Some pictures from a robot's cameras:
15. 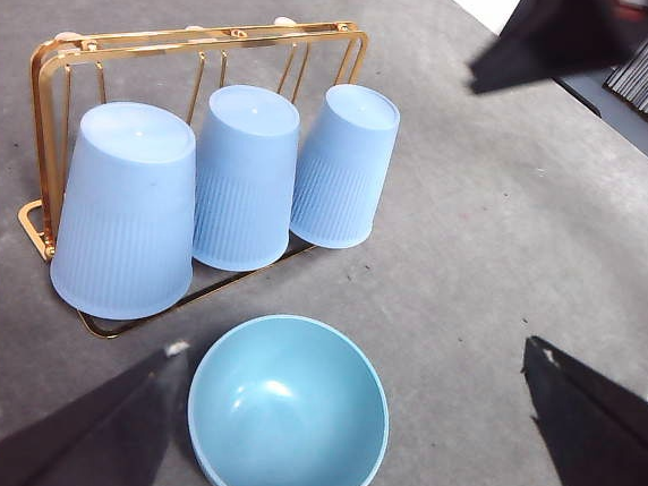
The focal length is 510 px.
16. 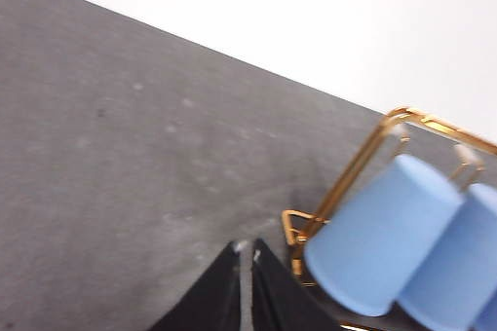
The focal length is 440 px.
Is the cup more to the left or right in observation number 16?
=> right
